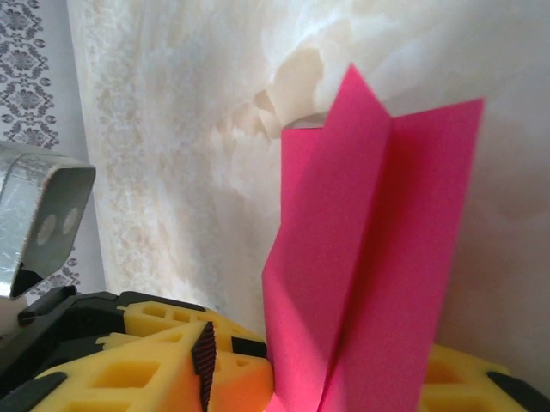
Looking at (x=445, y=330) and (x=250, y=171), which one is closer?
(x=445, y=330)

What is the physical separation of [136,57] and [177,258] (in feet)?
0.524

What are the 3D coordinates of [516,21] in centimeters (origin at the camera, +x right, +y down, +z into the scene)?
(4.6, -3.6, 6.4)

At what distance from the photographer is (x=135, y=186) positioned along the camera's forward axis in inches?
12.38

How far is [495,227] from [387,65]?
47 mm

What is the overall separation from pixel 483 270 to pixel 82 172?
0.130 metres

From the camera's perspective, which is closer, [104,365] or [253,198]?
[104,365]

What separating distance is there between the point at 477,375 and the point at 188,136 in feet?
0.583

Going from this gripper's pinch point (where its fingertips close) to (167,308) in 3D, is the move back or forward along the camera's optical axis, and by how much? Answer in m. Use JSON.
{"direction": "forward", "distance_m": 0.058}

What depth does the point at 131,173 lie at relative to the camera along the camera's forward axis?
1.040ft

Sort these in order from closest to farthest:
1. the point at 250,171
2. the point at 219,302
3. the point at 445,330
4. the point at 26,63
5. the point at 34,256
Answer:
the point at 445,330, the point at 34,256, the point at 250,171, the point at 219,302, the point at 26,63

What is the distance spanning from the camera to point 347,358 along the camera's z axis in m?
0.080

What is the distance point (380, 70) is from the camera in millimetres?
89

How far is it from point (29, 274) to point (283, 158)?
94mm

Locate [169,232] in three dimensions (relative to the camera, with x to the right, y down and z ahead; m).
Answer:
(-0.078, 0.017, 0.249)

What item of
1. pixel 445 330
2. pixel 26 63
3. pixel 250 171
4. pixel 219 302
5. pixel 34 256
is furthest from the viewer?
pixel 26 63

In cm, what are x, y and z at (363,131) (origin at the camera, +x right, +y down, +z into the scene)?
(1.8, -1.6, 7.0)

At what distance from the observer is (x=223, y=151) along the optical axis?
0.165 m

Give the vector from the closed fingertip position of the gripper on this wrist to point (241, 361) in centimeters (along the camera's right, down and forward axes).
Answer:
(-1.3, 2.2, 3.3)

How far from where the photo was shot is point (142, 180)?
29.2 centimetres

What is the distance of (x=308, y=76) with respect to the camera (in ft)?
0.362

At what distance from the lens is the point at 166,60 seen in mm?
210

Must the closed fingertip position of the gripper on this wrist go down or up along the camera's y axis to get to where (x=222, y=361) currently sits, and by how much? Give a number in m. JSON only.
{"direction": "down", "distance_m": 0.020}

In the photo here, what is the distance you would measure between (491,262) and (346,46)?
6.8cm

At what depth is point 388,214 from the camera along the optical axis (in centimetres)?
6.8

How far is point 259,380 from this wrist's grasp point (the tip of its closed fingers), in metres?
0.041

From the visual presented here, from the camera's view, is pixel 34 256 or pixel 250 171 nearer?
pixel 34 256
